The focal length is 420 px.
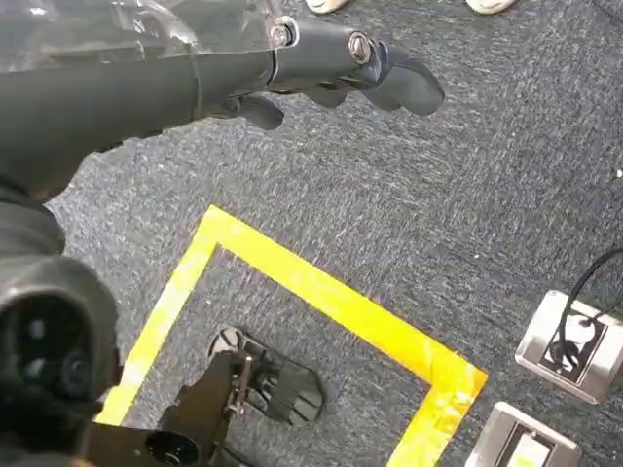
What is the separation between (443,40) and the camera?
74.4cm

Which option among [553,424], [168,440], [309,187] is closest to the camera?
[168,440]

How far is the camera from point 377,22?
2.764 feet

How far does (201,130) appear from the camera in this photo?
998 mm

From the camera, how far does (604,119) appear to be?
0.62 m

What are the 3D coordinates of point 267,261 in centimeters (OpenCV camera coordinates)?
(-8.5, 5.4, 82.9)

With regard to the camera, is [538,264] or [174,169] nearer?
[538,264]

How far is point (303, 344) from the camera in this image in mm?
771

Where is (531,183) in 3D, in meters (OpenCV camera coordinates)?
(0.351, -0.080, 0.652)

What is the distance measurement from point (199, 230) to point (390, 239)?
0.42 metres

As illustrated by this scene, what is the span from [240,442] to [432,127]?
26.76 inches

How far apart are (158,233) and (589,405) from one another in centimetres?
87.6

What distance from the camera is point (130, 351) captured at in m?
0.93

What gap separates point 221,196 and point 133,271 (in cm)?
27.5

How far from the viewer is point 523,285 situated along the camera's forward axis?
24.95 inches

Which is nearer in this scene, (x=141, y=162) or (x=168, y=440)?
(x=168, y=440)

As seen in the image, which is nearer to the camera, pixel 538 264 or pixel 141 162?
pixel 538 264

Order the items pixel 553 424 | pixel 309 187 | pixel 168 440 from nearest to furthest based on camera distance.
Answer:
pixel 168 440 < pixel 553 424 < pixel 309 187

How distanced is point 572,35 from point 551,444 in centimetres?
62.8

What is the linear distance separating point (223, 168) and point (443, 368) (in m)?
0.61

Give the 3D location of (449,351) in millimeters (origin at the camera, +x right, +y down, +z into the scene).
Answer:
(221, 190, 665)

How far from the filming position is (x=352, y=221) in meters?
0.78

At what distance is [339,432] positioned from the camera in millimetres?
720
